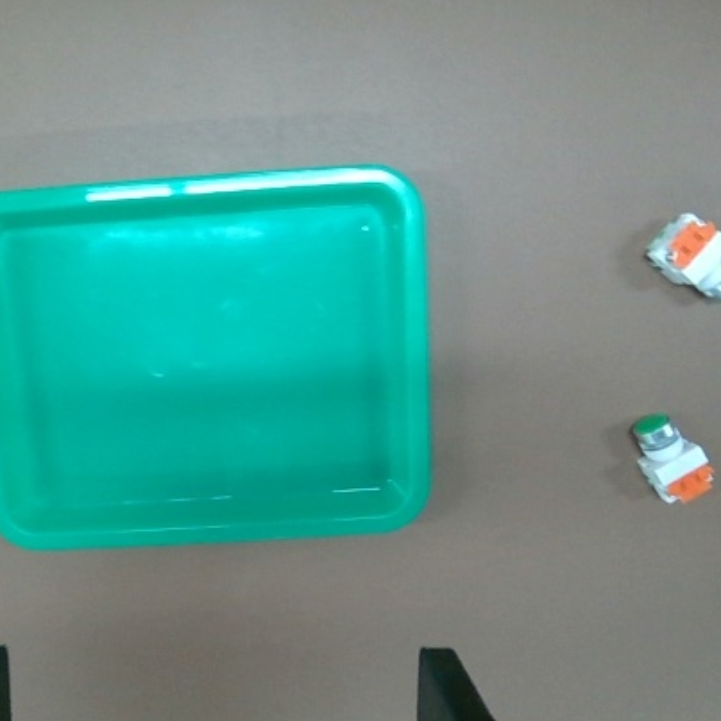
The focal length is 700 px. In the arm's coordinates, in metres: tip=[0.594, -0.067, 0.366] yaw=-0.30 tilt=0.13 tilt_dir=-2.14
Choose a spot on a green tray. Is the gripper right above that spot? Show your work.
Green tray: at (195, 351)
Going straight down, the gripper lands at: (263, 376)
Gap right in the image: about -0.050 m
Gap up in the image: about 0.020 m
Image right, in the arm's axes = (cos(yaw), sin(yaw)) = (cos(-0.30), sin(-0.30)) = (0.955, -0.296)
Image up, in the arm's axes = (-sin(yaw), cos(yaw)) = (0.296, 0.955)
Move = gap right * image right + gap up * image up = -0.050 * (0.955, -0.296) + 0.020 * (0.296, 0.955) = (-0.042, 0.034) m
New position = tip + move = (0.594, -0.067) + (-0.042, 0.034) = (0.552, -0.033) m
Distance to move = sqrt((-0.042)^2 + 0.034^2) = 0.054 m
Lined up (within 0.02 m)? 0.054 >= 0.02, so no
